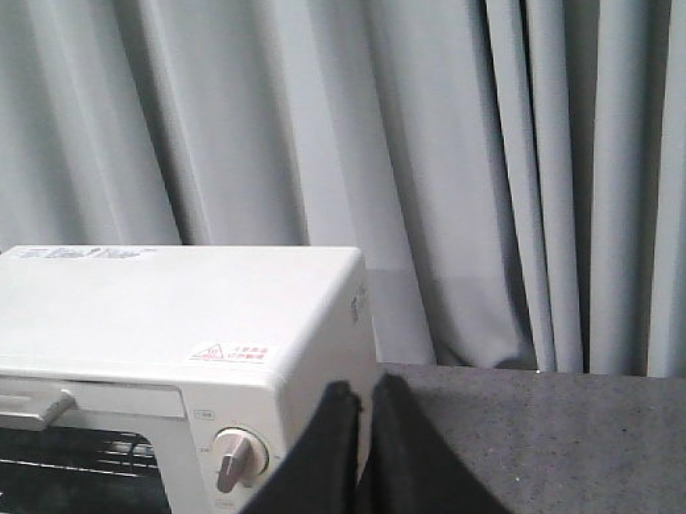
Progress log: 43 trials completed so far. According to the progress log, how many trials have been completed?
43 trials.

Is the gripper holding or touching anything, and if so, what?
The gripper does not appear to be holding or touching anything.

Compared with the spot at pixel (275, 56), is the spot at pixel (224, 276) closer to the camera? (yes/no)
Yes

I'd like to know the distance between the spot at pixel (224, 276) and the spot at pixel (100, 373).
Around 13.9 cm

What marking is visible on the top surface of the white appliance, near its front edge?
There is a red warning label with a triangular symbol and a line of small text.

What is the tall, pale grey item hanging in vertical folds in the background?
A curtain.

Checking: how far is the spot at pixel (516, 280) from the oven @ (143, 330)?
Around 41.3 cm

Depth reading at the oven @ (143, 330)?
Around 45.6 cm

